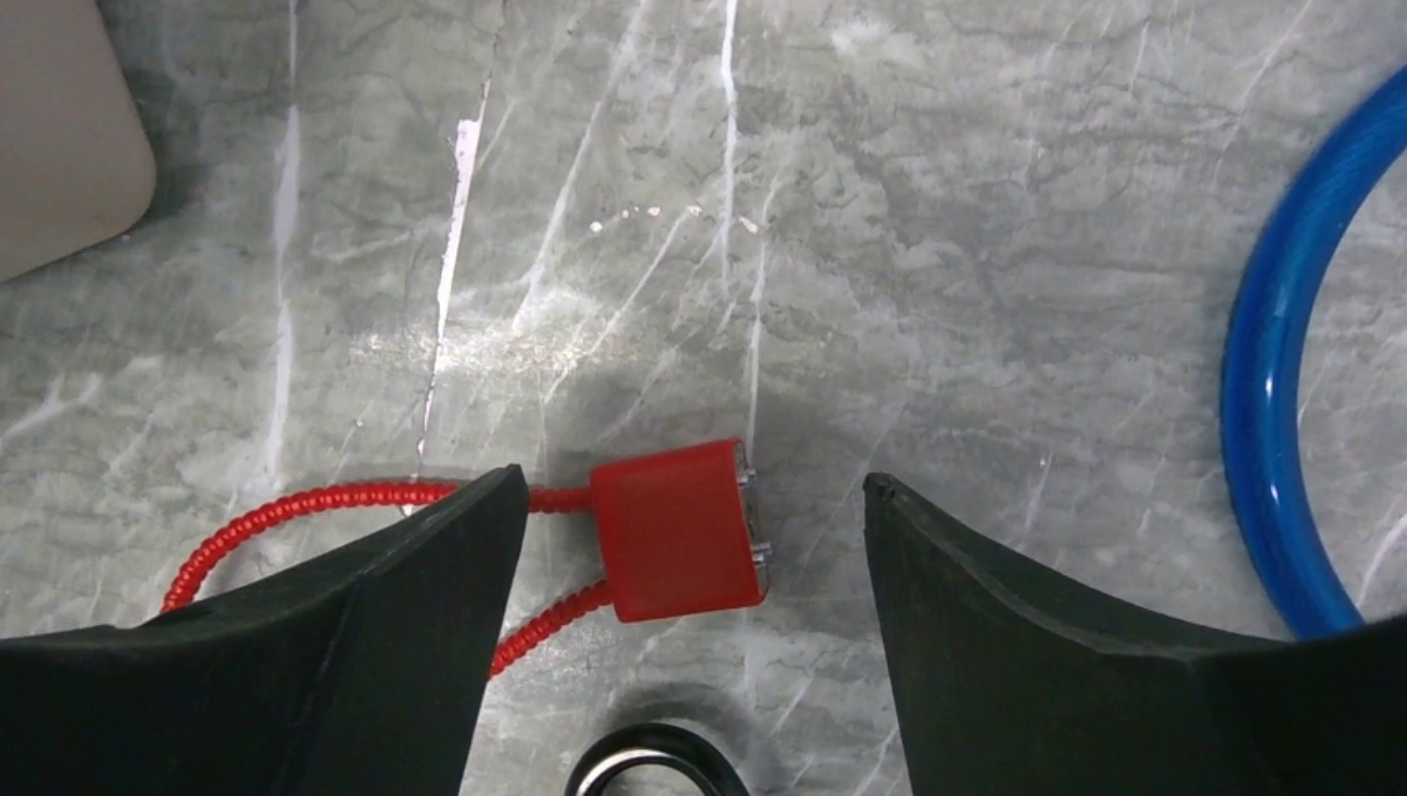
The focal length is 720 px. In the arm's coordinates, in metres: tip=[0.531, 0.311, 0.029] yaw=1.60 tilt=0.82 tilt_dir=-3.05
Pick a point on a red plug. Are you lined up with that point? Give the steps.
Red plug: pixel (686, 554)
Going straight down, the gripper lands at: (688, 485)
Error right in the picture ≈ 0.001 m
Error up in the picture ≈ -0.013 m
Picture right, in the arm's axes = (cos(yaw), sin(yaw)) = (cos(1.60), sin(1.60)) = (-0.029, 1.000)
Picture up, in the arm's axes = (-sin(yaw), cos(yaw)) = (-1.000, -0.029)
Move = error right * picture right + error up * picture up = 0.001 * (-0.029, 1.000) + (-0.013) * (-1.000, -0.029) = (0.013, 0.001) m
Target = tip + move = (0.531, 0.311) + (0.013, 0.001) = (0.544, 0.312) m
Distance to move = sqrt(0.013^2 + 0.001^2) = 0.013 m
Lined up (within 0.02 m)? 0.013 < 0.02, so yes
